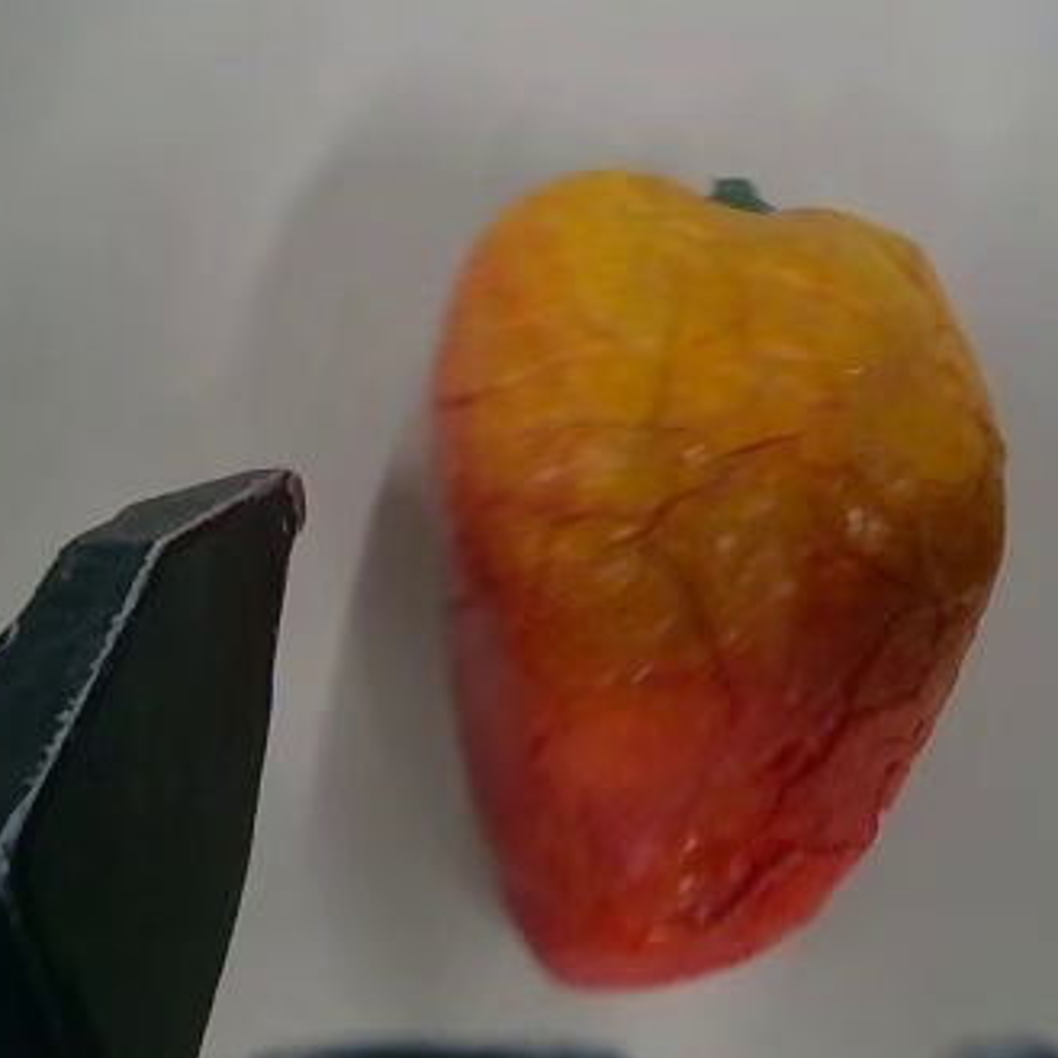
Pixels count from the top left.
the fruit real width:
4.5 centimeters.
